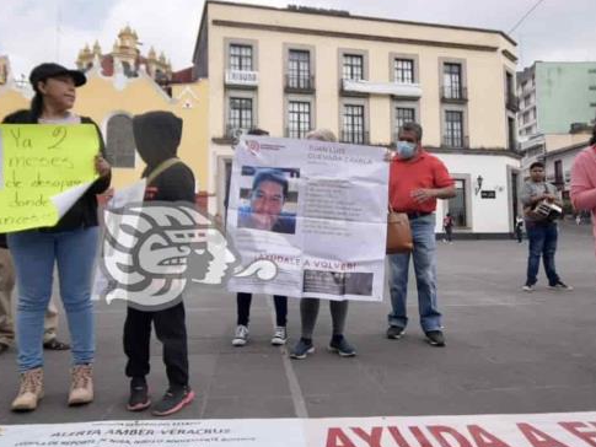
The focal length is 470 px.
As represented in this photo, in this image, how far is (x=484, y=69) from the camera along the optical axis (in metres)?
28.1

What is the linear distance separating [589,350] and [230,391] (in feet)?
8.51

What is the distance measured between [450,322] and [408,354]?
129 centimetres

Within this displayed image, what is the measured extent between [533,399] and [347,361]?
1.14m

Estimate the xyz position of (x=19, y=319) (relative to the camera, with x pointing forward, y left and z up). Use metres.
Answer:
(2.38, 1.43, -0.49)

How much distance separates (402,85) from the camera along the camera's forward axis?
87.4 ft

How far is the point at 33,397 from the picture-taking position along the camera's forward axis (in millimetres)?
2358

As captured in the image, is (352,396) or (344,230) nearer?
(352,396)

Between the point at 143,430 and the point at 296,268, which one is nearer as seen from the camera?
the point at 143,430

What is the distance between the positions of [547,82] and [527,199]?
4965cm

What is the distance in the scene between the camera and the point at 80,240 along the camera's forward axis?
2448 mm

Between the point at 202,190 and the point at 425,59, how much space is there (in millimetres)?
15050

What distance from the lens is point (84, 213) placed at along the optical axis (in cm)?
242

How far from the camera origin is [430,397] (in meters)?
2.53

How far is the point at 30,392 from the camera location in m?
2.37

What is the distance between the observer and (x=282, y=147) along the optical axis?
336 centimetres

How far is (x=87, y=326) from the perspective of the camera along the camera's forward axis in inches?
98.7

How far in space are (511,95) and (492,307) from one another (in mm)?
27376

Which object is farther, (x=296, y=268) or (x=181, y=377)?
(x=296, y=268)

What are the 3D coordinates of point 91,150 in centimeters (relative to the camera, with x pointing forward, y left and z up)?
(241, 108, 38)

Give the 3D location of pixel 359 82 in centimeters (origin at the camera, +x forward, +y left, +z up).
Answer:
(2616, -339, 787)

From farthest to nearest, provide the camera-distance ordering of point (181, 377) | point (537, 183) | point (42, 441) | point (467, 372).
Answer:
point (537, 183)
point (467, 372)
point (181, 377)
point (42, 441)

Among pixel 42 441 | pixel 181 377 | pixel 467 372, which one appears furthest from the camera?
pixel 467 372
